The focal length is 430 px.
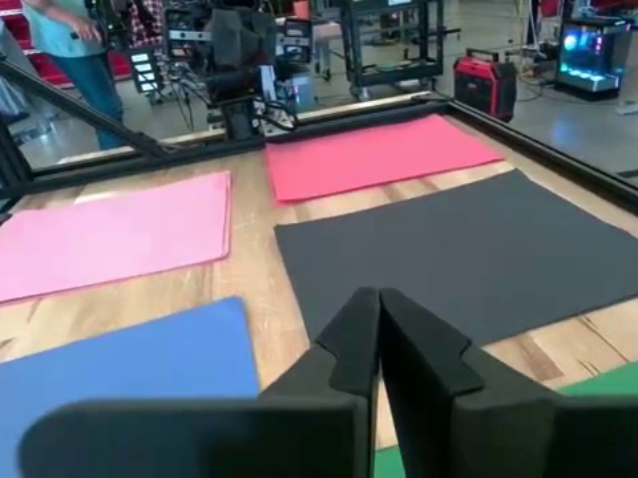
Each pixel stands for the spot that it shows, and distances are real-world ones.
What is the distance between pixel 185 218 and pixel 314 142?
27.8 centimetres

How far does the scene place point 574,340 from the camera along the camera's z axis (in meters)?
0.285

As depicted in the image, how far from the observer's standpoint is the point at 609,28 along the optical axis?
2931mm

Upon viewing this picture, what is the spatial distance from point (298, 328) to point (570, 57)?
3838mm

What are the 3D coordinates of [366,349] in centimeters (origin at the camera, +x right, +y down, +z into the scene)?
(0.8, 1.8, 7.1)

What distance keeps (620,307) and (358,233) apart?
0.783ft

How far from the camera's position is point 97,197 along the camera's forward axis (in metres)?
0.652

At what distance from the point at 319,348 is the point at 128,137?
0.745 m

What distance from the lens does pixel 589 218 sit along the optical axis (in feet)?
1.341

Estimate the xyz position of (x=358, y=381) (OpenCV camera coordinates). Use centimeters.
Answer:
(0.6, 2.0, 6.1)

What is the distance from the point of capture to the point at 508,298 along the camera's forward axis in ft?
1.083

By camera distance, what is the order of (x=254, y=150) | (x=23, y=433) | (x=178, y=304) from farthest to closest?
(x=254, y=150), (x=178, y=304), (x=23, y=433)

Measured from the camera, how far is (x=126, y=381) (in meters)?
0.315

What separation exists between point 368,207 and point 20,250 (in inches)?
16.59

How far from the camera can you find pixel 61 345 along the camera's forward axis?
1.188 feet

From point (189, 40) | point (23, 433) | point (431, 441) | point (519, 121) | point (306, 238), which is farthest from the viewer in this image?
point (519, 121)

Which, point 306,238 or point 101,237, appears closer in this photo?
point 306,238

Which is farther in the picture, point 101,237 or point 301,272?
point 101,237

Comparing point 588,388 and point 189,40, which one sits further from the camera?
point 189,40

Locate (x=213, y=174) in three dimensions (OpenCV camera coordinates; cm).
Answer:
(-16.0, -9.8, 66.3)

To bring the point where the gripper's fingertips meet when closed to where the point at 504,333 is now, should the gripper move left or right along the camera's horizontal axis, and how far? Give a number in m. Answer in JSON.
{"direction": "right", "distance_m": 0.116}

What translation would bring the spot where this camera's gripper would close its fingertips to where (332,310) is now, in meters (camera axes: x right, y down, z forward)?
(-0.004, 0.039, 0.242)

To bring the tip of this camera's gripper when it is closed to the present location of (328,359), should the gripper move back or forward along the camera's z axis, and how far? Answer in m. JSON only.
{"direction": "back", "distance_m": 0.041}

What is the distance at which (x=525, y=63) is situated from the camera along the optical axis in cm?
371.3

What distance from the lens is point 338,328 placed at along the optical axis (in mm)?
80

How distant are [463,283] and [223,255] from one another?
0.790ft

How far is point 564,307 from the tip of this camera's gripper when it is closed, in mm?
265
